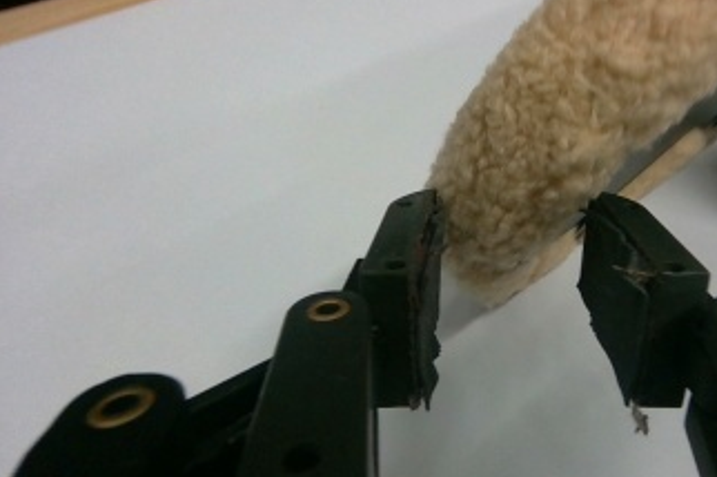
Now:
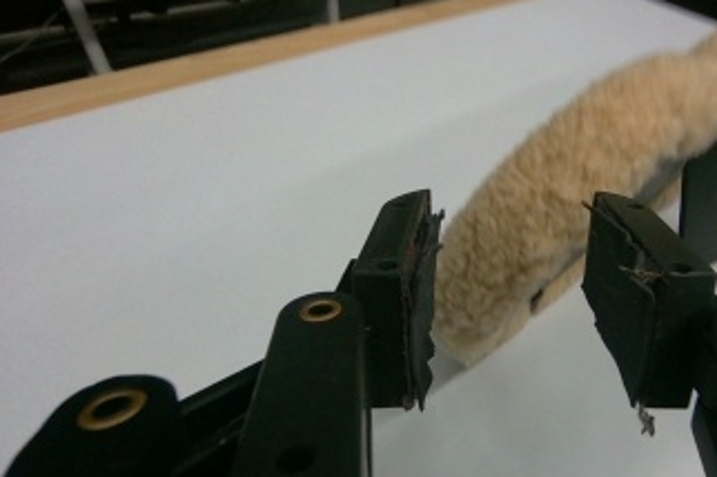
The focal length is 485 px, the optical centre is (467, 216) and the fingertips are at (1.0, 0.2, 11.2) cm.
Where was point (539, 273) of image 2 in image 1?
[578, 186]
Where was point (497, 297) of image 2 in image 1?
[517, 222]
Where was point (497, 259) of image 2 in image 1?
[516, 166]
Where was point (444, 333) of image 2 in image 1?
[452, 273]
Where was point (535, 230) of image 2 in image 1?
[569, 124]
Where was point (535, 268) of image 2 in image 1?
[571, 179]
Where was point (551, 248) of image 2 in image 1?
[595, 149]
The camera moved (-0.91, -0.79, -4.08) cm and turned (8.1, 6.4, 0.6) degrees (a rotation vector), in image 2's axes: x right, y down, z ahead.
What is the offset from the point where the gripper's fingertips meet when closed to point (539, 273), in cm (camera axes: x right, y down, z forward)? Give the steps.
In image 1: (578, 186)
Lens distortion: small
With the camera's turn undone = (578, 186) rotated by (-8.1, -6.4, -0.6) degrees = (522, 254)
Parallax in y = 254 - 273 = -19 px
Pixels from centre = 254 - 216 = 38 px
Depth = (focal length * move down - pixels from centre * move ahead) / parallax = (485 * (-0.79) - 38 * (-4.08)) / (-19) = (-383.15 - (-155.04)) / (-19) = -228.11 / (-19) = 12.0 cm
Right of the camera = (x - centre x) * depth / focal length = (539 - 467) * 12.0 / 485 = 1.8 cm
Down from the camera = (y - centre y) * depth / focal length = (273 - 216) * 12.0 / 485 = 1.4 cm
Offset = (right, down, depth) - fingertips = (1.8, 1.4, 12.0) - (1.0, 0.2, 11.2) = (0.8, 1.2, 0.8) cm
Between the fingers? maybe
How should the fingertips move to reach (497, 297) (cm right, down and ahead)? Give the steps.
In image 1: (517, 222)
Lens distortion: small
With the camera's turn undone = (517, 222) rotated by (-8.1, -6.4, -0.6) degrees = (463, 291)
Parallax in x = 463 - 497 = -34 px
Pixels from centre = 463 - 467 = -4 px
Depth = (focal length * move right - pixels from centre * move ahead) / parallax = (485 * (-0.91) - (-4) * (-4.08)) / (-34) = (-441.35 - 16.32) / (-34) = -457.67 / (-34) = 13.5 cm
Right of the camera = (x - centre x) * depth / focal length = (497 - 467) * 13.5 / 485 = 0.8 cm
Down from the camera = (y - centre y) * depth / focal length = (297 - 216) * 13.5 / 485 = 2.3 cm
Offset = (right, down, depth) - fingertips = (0.8, 2.3, 13.5) - (1.0, 0.2, 11.2) = (-0.2, 2.1, 2.3) cm
Between the fingers? no
